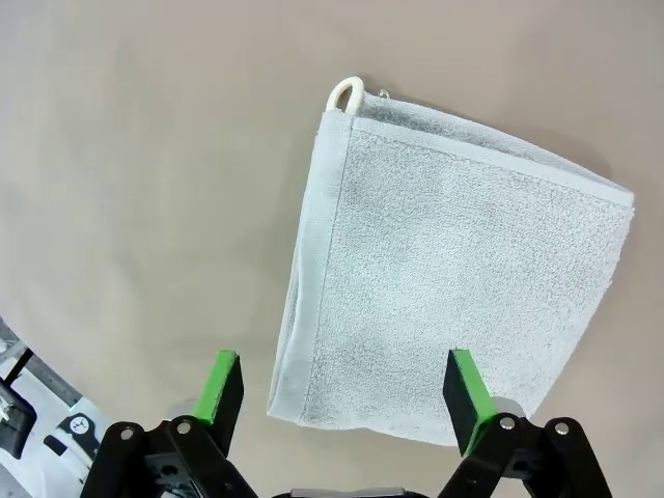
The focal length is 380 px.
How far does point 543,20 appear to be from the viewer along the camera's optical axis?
0.142 meters

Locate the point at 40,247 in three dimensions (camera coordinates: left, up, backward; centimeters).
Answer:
(32.2, 0.7, -32.9)

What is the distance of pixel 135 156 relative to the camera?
0.244m

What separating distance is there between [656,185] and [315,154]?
0.190 meters

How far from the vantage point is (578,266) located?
0.174 metres

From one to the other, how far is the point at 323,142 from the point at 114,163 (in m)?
0.177

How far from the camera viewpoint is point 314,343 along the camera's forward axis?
8.49 inches

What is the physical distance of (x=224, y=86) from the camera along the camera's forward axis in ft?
0.674

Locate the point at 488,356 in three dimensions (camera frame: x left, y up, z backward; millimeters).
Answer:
(-91, -60, -205)

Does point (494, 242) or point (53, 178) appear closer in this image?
point (494, 242)

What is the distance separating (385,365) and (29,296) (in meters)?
0.459

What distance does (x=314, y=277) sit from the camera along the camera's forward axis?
0.205m

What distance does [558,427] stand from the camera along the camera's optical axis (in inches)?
3.25

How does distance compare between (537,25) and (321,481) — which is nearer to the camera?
(537,25)

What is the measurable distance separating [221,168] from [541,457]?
0.221 meters

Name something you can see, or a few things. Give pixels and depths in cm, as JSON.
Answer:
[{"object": "towel", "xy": [467, 281], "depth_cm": 19.3}]

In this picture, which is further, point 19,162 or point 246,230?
point 19,162

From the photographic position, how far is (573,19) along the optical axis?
13.6cm
